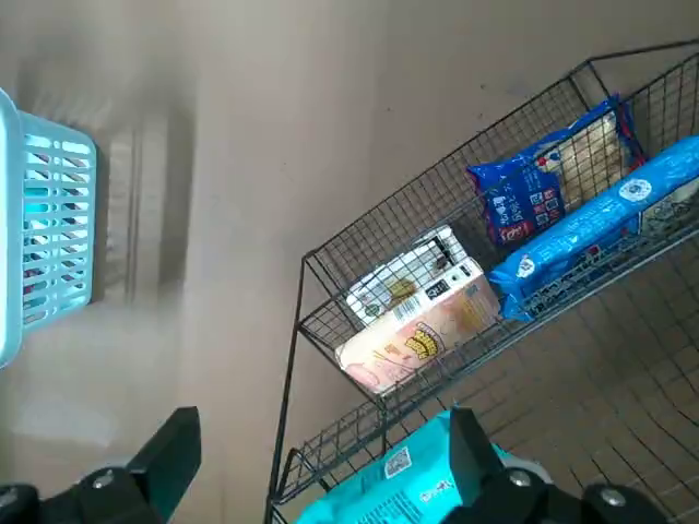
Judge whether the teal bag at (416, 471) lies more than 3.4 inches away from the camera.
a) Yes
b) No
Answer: a) Yes
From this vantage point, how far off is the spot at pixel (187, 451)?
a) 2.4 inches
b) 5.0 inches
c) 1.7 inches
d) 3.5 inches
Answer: b) 5.0 inches
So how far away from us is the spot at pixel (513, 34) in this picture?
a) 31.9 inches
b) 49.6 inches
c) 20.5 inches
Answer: c) 20.5 inches
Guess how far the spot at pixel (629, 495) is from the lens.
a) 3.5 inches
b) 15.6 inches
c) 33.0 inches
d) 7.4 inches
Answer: a) 3.5 inches
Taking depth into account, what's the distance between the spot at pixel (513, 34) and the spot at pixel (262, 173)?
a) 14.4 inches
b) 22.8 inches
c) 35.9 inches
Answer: a) 14.4 inches
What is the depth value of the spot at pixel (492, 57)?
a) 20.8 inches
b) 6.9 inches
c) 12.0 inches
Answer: a) 20.8 inches
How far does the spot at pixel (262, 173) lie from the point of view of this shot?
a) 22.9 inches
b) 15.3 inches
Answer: a) 22.9 inches
